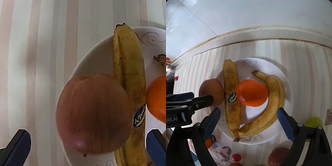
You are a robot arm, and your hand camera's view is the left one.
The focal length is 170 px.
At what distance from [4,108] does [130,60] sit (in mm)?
147

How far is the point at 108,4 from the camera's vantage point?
0.20 meters

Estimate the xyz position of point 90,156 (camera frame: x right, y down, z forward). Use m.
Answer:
(0.009, 0.084, 0.184)

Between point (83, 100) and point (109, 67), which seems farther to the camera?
point (109, 67)

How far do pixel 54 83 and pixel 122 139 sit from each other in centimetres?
10.1

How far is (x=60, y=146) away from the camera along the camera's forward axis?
7.64 inches

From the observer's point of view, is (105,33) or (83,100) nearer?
(83,100)

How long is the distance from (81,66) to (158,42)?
3.97 inches

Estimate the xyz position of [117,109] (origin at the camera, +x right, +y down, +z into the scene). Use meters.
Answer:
(0.024, 0.019, 0.121)

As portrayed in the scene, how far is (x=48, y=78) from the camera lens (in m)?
0.19

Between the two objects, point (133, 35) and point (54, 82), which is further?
point (54, 82)

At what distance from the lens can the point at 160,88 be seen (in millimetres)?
161

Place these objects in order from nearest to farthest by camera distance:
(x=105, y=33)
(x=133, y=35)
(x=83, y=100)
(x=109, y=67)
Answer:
(x=83, y=100)
(x=133, y=35)
(x=109, y=67)
(x=105, y=33)

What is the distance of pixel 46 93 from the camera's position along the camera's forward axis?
19.2 centimetres

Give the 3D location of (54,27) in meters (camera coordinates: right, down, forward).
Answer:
(-0.033, -0.065, 0.192)

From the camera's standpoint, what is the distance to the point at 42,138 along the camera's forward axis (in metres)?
0.19

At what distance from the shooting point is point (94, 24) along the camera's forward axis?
199 mm

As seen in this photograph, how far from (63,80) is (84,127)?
8.7cm

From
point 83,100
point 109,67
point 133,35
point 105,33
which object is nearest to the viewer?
point 83,100

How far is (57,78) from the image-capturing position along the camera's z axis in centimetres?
19.3

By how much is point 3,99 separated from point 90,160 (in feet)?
0.40

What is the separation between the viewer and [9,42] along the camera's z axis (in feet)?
0.61

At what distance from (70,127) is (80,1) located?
0.15 metres
